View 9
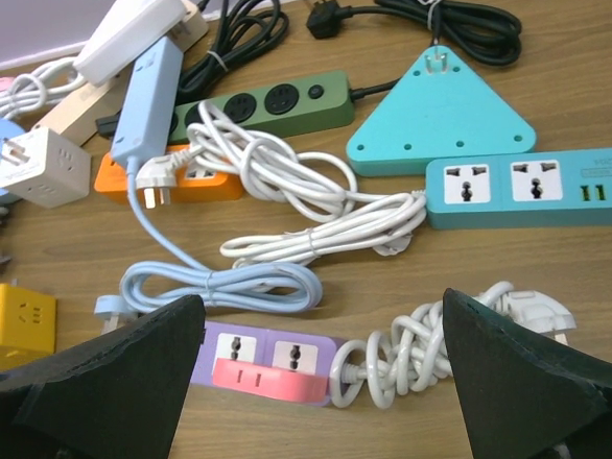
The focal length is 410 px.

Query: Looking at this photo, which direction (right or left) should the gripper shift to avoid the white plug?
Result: right
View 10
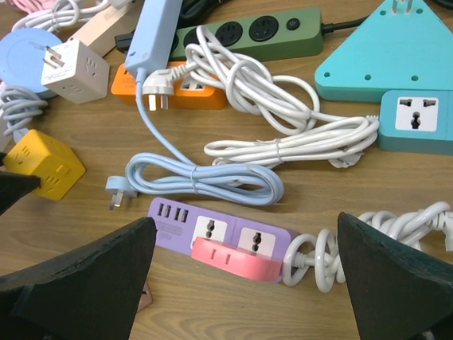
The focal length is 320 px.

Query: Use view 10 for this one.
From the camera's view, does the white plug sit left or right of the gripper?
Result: left
